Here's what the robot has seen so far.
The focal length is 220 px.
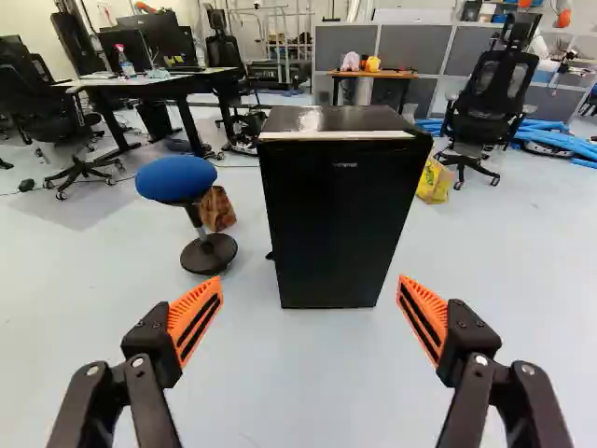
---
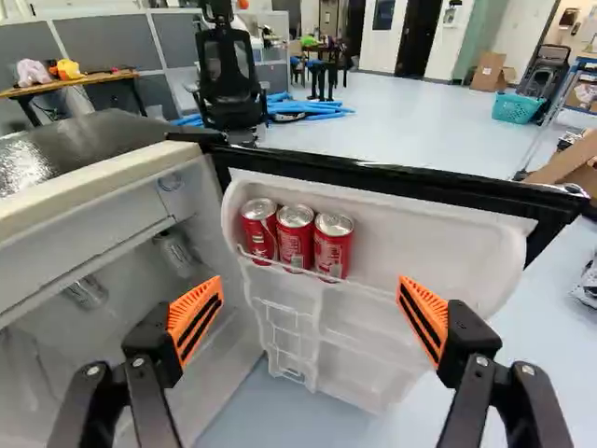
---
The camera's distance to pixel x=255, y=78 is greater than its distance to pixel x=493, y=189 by 1.486 m.
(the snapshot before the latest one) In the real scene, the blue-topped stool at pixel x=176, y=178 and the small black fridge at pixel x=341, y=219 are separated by 0.661 m, point to point.
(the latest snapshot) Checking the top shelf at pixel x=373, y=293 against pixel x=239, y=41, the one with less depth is the top shelf at pixel x=373, y=293.
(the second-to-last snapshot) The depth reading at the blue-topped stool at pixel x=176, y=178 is 0.869 m.
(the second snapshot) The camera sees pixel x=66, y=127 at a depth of 0.399 m.
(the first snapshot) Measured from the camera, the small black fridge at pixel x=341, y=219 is 0.725 m away.
